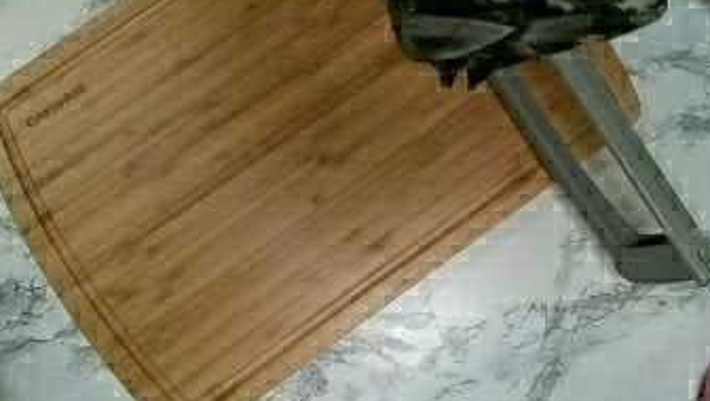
Has the point at [235, 131] got more than 20 cm of space between it and the camera?

yes

Let me know the depth of the point at [275, 144]. (in cm) A rough figure will do.

47

Any idea how far the long metal bar handle at [565, 163] is from the bamboo cutting board at [244, 195]? (in cm) A rough figure will do.

22

I'd like the distance from the camera to the long metal bar handle at [565, 163]. (in cm) A rough figure will do.

44

Report the point-to-point distance between the point at [193, 233] and the point at [235, 131]. (in cm) A rough figure will do.

8

